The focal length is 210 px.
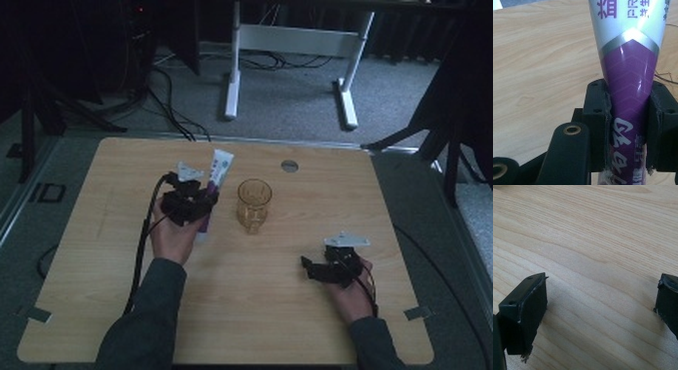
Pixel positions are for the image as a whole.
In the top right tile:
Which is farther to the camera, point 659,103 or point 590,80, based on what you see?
point 590,80

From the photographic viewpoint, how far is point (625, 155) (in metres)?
0.09

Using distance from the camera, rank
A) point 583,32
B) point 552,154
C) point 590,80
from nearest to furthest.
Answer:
point 552,154, point 590,80, point 583,32

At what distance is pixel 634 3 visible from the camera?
7.7cm

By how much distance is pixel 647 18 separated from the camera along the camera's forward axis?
78 millimetres

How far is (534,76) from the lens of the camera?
28.5 cm

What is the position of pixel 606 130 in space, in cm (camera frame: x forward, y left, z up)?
(8.1, -0.8, -1.4)

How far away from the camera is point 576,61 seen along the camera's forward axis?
0.30 meters

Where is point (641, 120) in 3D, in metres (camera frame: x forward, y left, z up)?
(0.088, -0.024, -0.012)

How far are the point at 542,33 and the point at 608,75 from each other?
0.27 metres

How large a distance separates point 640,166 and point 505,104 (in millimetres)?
207

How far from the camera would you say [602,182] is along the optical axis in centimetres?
9.8

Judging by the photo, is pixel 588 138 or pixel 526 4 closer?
pixel 588 138

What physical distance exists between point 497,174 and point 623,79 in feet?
0.18

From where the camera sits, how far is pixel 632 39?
0.266 feet

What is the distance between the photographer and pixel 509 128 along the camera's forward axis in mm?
242

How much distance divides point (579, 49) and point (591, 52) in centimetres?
2.0
